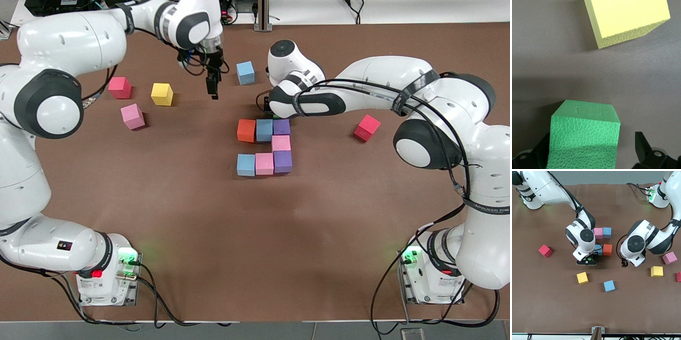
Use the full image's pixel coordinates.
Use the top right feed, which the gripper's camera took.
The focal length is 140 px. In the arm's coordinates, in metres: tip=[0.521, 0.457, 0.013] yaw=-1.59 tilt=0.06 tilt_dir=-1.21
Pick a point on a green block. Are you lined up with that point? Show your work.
Green block: pixel (584, 138)
Where the gripper would land: (595, 134)
Error right in the picture ≈ -0.008 m
Error up in the picture ≈ 0.019 m (measured in the arm's xy plane; from this camera angle, the point appears below the landing spot)
Picture right, in the arm's axes = (cos(yaw), sin(yaw)) = (cos(-1.59), sin(-1.59)) = (-0.019, -1.000)
Picture up, in the arm's axes = (-sin(yaw), cos(yaw)) = (1.000, -0.019)
Move = error right × picture right + error up × picture up = -0.008 × (-0.019, -1.000) + 0.019 × (1.000, -0.019) = (0.019, 0.008) m
New position = tip + move = (0.521, 0.457) + (0.019, 0.008) = (0.540, 0.465) m
Distance to move = √(0.019² + 0.008²) = 0.021 m
Lined up (within 0.02 m)? 0.021 ≥ 0.02, so no
